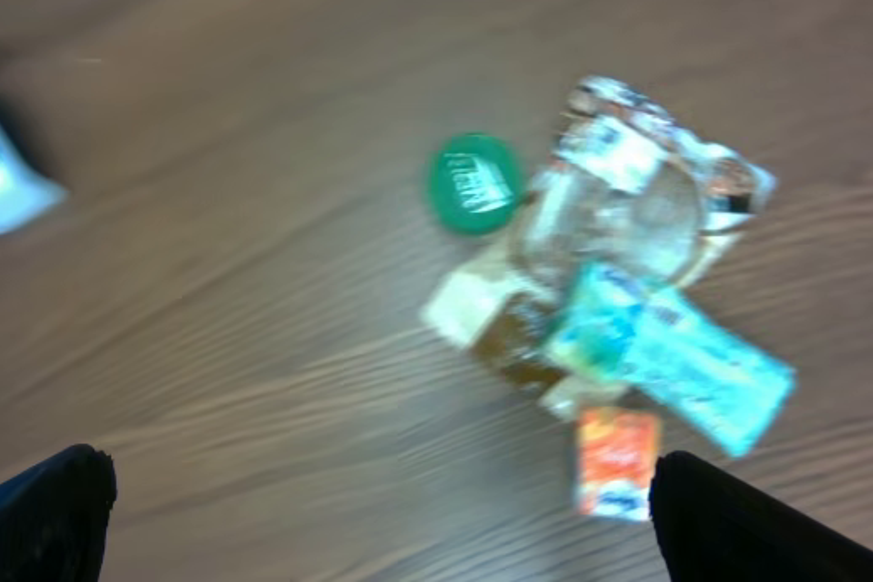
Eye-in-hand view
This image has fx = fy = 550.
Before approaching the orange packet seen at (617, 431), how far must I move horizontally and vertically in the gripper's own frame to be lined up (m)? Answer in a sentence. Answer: The gripper should go 0.158 m right and 0.189 m down.
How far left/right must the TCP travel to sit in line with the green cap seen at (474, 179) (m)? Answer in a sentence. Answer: I'd say 0.050 m right.
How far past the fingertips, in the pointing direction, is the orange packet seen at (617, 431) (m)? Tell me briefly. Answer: 0.235 m ahead.
